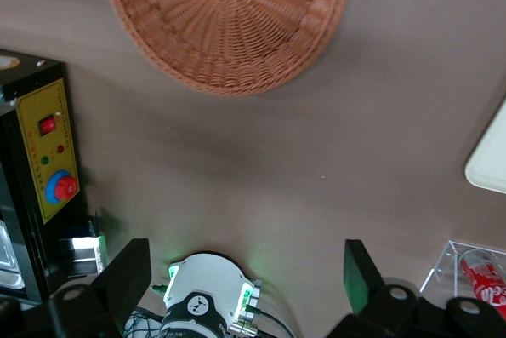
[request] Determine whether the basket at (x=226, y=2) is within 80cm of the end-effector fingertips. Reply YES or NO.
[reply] YES
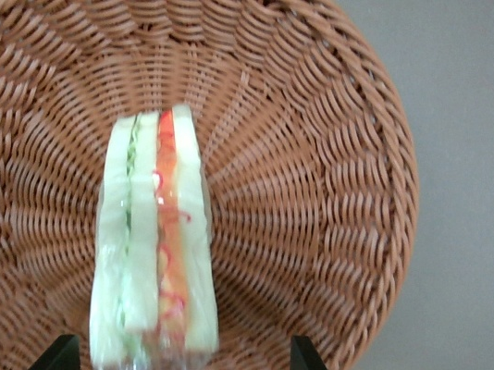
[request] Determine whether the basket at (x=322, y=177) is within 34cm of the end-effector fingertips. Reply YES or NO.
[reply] YES
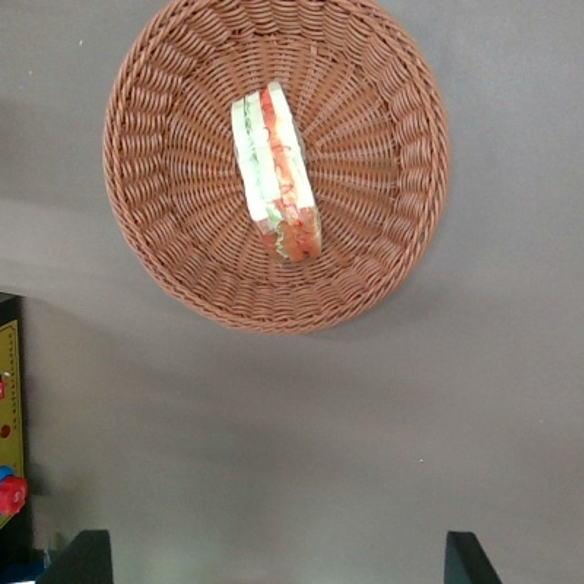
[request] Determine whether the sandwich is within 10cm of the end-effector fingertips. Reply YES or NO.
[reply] NO
